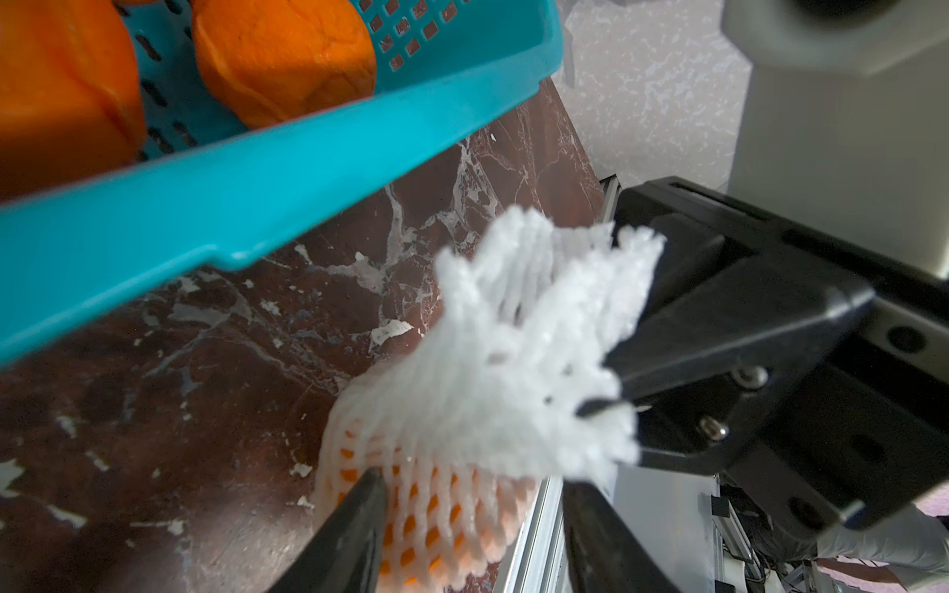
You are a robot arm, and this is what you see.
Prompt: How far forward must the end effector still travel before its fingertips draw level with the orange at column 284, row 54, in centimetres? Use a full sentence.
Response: The remaining forward travel before the fingers are even with the orange at column 284, row 54 is 7.1 centimetres.

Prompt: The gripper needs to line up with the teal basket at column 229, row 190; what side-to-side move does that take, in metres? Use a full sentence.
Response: The off-center distance of the teal basket at column 229, row 190 from the gripper centerline is 0.037 metres left.

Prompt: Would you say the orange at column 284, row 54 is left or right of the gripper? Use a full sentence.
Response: Relative to the gripper, the orange at column 284, row 54 is on the left.

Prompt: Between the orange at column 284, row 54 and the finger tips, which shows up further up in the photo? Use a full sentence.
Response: The orange at column 284, row 54 is further up in the photo.

